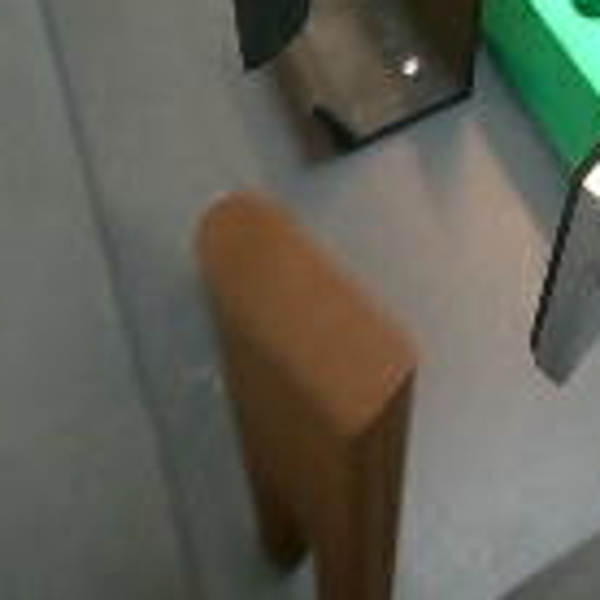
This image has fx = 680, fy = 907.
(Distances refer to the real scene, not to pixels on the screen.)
Measure the point at (215, 250) to the point at (306, 219), straight line.
20.3 cm
Distance from the dark fixture at (393, 50) to the point at (328, 171)?
8.2 cm
What distance is the point at (228, 380) from the camera at?
20.1 cm
